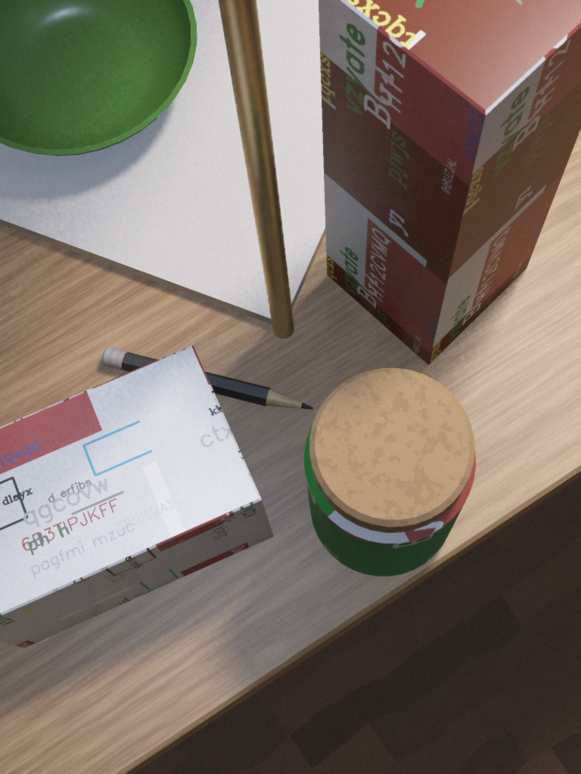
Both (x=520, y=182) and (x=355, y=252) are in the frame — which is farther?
(x=355, y=252)

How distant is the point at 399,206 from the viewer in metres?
0.38

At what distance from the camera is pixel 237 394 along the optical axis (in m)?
0.48

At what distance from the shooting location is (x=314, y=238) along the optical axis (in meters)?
0.51

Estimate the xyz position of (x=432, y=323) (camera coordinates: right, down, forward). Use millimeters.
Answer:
(60, -27, 446)

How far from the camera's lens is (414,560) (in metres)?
0.43

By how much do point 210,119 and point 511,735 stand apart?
0.78 m

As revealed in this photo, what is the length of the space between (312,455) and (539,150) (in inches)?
5.18

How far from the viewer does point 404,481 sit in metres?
0.37

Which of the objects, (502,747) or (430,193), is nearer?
(430,193)

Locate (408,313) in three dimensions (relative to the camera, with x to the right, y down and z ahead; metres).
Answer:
(0.051, -0.032, 0.459)

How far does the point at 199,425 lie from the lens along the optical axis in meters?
0.41

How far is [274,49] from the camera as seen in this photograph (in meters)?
0.54

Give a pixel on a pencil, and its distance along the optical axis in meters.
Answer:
(216, 381), 0.484 meters

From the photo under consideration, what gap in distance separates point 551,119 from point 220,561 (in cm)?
23.4

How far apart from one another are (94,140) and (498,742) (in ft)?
2.63

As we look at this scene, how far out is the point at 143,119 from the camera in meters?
0.51

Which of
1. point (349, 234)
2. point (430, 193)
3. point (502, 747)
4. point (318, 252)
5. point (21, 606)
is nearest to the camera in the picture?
point (430, 193)
